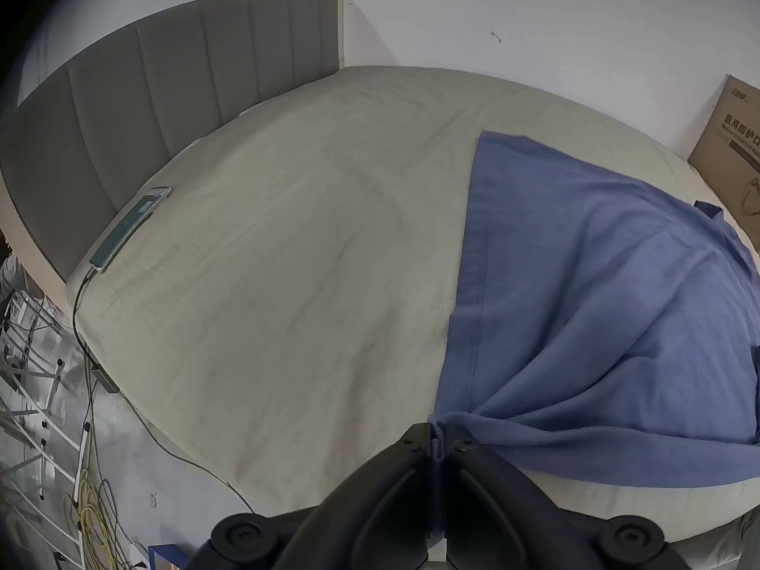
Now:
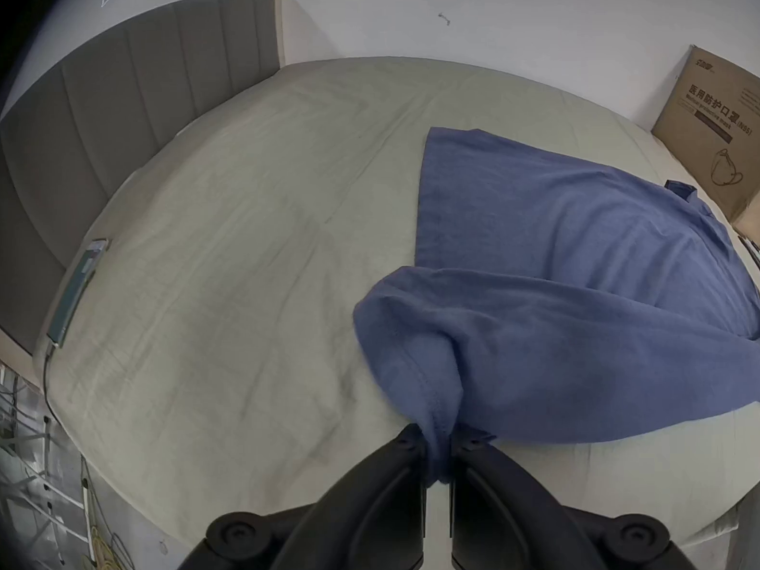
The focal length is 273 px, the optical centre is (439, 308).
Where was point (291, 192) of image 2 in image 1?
[356, 166]
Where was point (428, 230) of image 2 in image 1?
[477, 208]
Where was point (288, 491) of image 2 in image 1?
[322, 403]
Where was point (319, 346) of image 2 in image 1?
[375, 281]
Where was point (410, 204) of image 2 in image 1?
[462, 187]
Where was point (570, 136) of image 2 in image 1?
[607, 152]
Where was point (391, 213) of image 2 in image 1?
[445, 191]
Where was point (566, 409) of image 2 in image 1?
[590, 363]
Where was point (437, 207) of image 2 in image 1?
[486, 192]
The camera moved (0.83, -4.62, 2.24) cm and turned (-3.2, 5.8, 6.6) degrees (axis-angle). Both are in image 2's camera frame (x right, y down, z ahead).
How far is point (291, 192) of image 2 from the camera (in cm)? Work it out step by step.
Same point in image 1: (356, 166)
Lens distortion: too large to triangulate
Depth by eye ≈ 23.0 cm
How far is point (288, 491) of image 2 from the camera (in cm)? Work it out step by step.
Same point in image 1: (322, 403)
Lens distortion: too large to triangulate
Depth by eye ≈ 11.2 cm
